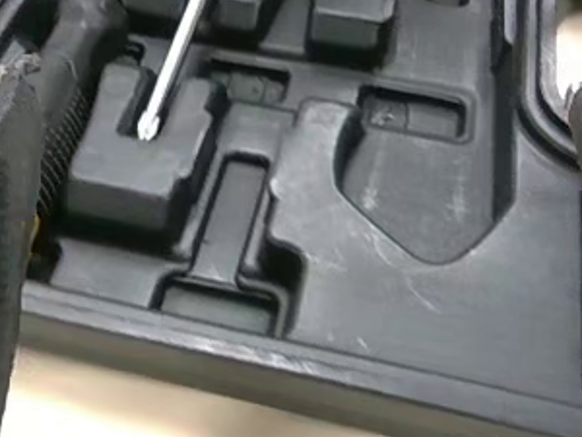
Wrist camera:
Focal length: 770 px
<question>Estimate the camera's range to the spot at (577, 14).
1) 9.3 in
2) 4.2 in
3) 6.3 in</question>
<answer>1</answer>
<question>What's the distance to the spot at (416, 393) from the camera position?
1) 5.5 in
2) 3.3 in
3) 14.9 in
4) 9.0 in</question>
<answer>1</answer>
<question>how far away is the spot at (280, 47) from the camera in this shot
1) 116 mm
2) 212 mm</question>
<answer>2</answer>
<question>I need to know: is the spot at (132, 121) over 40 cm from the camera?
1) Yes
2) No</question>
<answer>2</answer>
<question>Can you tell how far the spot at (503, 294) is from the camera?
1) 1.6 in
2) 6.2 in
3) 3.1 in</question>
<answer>2</answer>
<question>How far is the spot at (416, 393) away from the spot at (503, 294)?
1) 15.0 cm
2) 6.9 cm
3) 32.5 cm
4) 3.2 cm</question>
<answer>4</answer>
